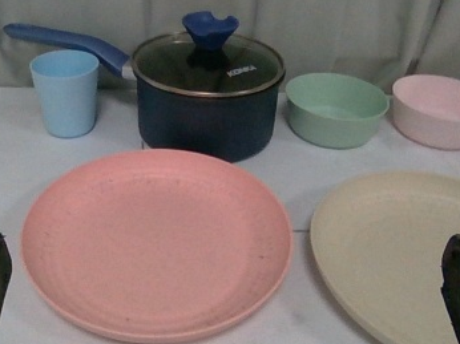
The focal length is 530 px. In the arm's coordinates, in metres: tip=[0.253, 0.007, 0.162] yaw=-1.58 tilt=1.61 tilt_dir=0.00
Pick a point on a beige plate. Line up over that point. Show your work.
Beige plate: at (392, 259)
Spot straight below the gripper: below the picture
Error right in the picture ≈ 0.190 m
Error up in the picture ≈ 0.262 m
Picture right, in the arm's axes = (cos(yaw), sin(yaw)) = (cos(-1.58), sin(-1.58)) = (-0.009, -1.000)
Picture up, in the arm's axes = (-sin(yaw), cos(yaw)) = (1.000, -0.009)
Move = error right · picture right + error up · picture up = 0.190 · (-0.009, -1.000) + 0.262 · (1.000, -0.009) = (0.260, -0.192) m
New position = tip + move = (0.253, 0.007) + (0.260, -0.192) = (0.513, -0.185) m
Distance to move = √(0.260² + (-0.192)²) = 0.323 m
Lined up to begin with (within 0.02 m)? 0.323 ≥ 0.02, so no
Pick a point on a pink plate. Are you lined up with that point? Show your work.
Pink plate: at (156, 243)
Spot straight below the gripper: below the picture
Error right in the picture ≈ -0.010 m
Error up in the picture ≈ 0.289 m
Picture right, in the arm's axes = (cos(yaw), sin(yaw)) = (cos(-1.58), sin(-1.58)) = (-0.009, -1.000)
Picture up, in the arm's axes = (-sin(yaw), cos(yaw)) = (1.000, -0.009)
Move = error right · picture right + error up · picture up = -0.010 · (-0.009, -1.000) + 0.289 · (1.000, -0.009) = (0.289, 0.007) m
New position = tip + move = (0.253, 0.007) + (0.289, 0.007) = (0.542, 0.014) m
Distance to move = √(0.289² + 0.007²) = 0.289 m
Lined up (within 0.02 m)? 0.289 ≥ 0.02, so no
